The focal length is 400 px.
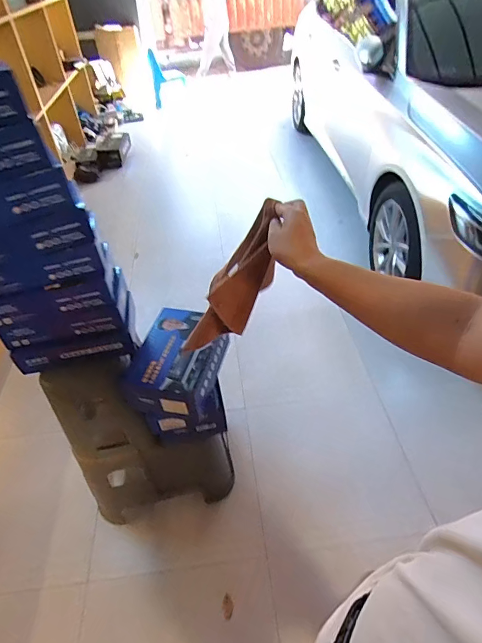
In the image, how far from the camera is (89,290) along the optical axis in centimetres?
95.3

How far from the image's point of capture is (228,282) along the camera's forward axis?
2.456 ft

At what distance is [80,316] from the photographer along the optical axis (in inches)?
39.05

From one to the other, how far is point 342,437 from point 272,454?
12.78 inches

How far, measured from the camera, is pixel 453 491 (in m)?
1.614

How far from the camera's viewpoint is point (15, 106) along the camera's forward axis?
721 mm

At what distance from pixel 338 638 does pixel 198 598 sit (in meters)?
1.093

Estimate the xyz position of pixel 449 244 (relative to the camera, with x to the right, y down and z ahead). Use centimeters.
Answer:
(84.0, -31.2, 161.5)

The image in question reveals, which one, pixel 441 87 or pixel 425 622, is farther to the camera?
pixel 441 87

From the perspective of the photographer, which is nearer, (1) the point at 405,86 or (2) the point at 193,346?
(2) the point at 193,346

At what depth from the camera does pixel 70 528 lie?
4.600ft

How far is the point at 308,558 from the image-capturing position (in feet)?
4.367

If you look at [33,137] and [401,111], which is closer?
[33,137]

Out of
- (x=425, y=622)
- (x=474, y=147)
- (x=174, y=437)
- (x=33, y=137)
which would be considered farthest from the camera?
(x=474, y=147)

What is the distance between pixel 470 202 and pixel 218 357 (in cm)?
121.5

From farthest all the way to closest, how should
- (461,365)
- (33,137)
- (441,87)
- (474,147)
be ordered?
(441,87)
(474,147)
(33,137)
(461,365)

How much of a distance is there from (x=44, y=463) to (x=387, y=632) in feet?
5.590

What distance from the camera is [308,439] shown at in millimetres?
1771

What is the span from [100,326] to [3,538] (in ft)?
3.639

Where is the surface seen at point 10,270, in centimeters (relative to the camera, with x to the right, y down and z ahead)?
(-50.3, -11.1, 87.3)

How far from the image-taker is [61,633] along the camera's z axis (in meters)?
1.196

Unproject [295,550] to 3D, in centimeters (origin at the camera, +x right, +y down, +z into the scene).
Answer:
(18.4, 76.9, 134.2)

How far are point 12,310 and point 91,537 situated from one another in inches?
35.00
